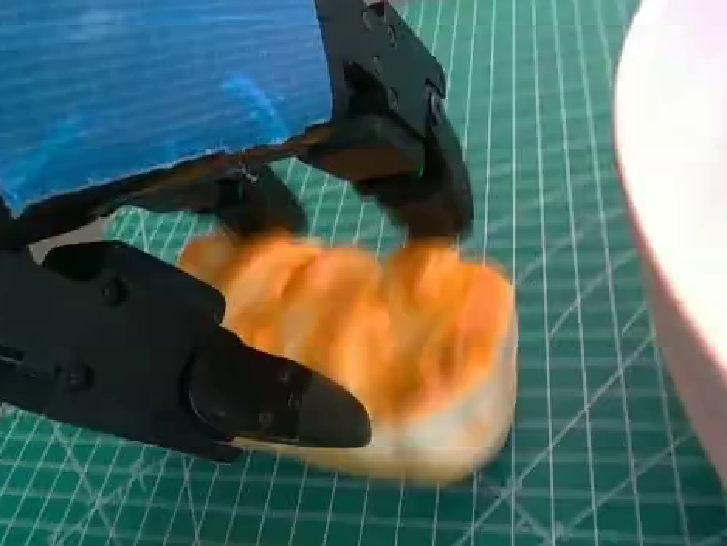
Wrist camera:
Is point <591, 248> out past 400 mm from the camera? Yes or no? No
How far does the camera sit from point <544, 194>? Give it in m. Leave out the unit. 0.231
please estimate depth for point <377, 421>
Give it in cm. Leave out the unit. 13.5
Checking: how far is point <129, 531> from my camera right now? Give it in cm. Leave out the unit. 17.7
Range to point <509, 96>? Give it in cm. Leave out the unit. 27.8
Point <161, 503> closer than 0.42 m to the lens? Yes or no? Yes
